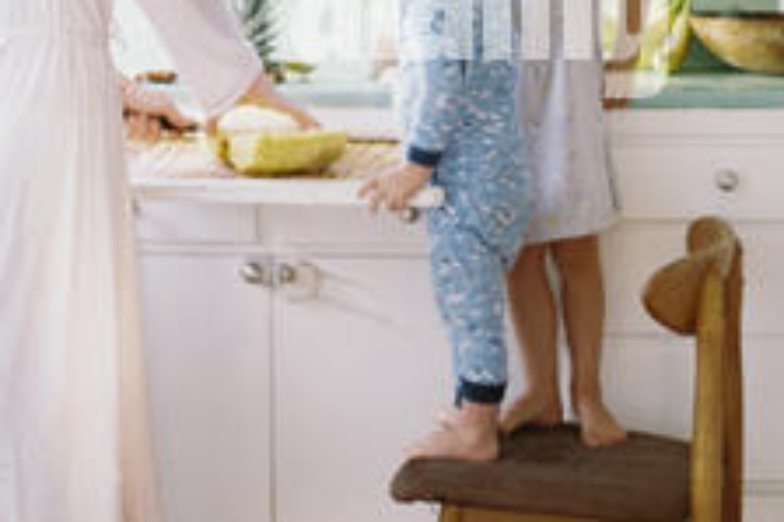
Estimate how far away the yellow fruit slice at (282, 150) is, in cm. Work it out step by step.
Edges: (217, 153), (345, 150)
Real size ≈ 16.2 cm
Size in pixels = √((345 - 217)² + (153 - 150)²) = 128 px
Focal length ≈ 1660 px
Distance = focal length · real size / size in pixels = 1660 · 16.2 / 128 = 210.1 cm
